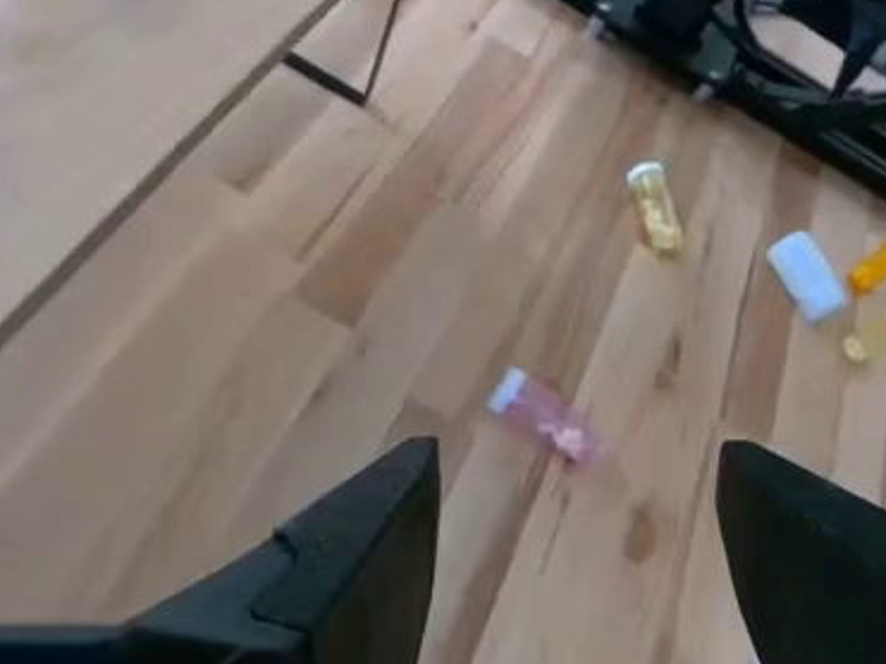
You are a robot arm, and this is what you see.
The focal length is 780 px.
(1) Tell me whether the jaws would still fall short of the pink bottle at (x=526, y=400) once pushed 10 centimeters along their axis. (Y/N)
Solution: Y.
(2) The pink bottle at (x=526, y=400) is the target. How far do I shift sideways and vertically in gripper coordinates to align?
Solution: Left: 0.9 centimeters, then down: 12.6 centimeters.
